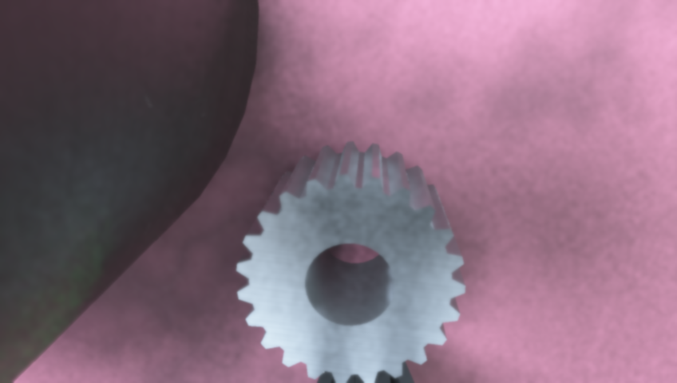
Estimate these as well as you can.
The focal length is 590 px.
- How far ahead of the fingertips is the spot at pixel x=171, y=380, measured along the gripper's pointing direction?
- About 0.6 cm.
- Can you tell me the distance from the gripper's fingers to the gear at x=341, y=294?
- About 1.7 cm.
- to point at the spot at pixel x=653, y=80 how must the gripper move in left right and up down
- 4.2 cm to the right; 4.5 cm up.
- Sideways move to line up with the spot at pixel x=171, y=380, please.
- 3.5 cm to the left.
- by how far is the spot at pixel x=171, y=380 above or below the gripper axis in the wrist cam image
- 0.9 cm down.
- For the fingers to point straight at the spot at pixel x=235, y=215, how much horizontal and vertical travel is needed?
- 2.1 cm to the left; 2.3 cm up.
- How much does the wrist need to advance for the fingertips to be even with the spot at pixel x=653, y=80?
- About 0.5 cm.
